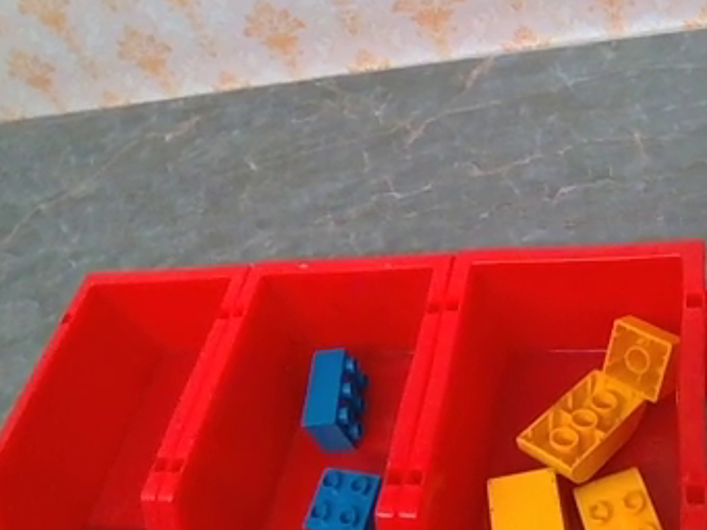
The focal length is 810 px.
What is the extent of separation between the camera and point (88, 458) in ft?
1.62

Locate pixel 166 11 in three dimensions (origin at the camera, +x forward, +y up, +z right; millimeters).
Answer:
(734, 221, -161)

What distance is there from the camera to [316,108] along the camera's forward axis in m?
0.68

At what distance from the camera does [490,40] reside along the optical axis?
654mm

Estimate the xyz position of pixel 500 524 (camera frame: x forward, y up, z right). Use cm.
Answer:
(35.3, -11.6, 6.6)

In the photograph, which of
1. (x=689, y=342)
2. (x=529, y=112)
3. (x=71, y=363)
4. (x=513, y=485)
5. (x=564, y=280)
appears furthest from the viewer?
(x=529, y=112)

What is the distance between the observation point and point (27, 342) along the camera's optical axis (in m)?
0.63

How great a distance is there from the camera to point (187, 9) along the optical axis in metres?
0.72

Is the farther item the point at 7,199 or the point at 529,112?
the point at 7,199

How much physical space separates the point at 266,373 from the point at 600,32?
0.38m

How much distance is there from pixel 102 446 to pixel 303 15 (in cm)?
38.7

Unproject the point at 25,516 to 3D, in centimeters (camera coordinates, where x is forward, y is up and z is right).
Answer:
(45.5, -13.7, -17.7)

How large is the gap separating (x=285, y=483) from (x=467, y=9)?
0.40m

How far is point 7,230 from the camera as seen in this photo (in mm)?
743

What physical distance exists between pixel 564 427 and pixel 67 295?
424 millimetres

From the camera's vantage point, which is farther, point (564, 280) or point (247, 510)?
point (247, 510)

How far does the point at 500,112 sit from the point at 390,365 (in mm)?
220

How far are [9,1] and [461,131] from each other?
0.46 m

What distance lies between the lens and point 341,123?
25.66 inches

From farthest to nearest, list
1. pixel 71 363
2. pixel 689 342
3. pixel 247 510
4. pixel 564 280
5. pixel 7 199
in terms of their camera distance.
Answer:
pixel 7 199 → pixel 71 363 → pixel 247 510 → pixel 564 280 → pixel 689 342

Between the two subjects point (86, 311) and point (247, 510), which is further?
point (86, 311)

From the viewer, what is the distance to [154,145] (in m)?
0.74

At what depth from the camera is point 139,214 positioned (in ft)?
2.23
